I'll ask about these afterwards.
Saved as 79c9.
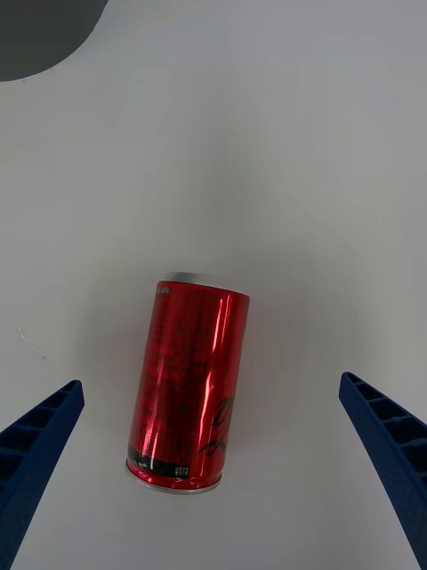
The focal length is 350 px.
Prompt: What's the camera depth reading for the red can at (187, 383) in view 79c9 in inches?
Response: approx. 6.6 in

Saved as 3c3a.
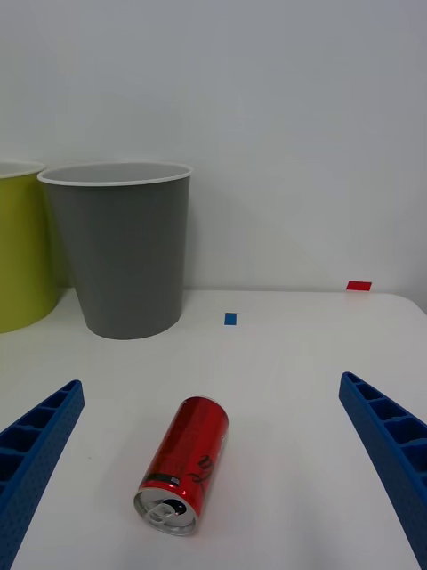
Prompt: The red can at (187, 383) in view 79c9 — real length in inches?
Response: approx. 4.7 in

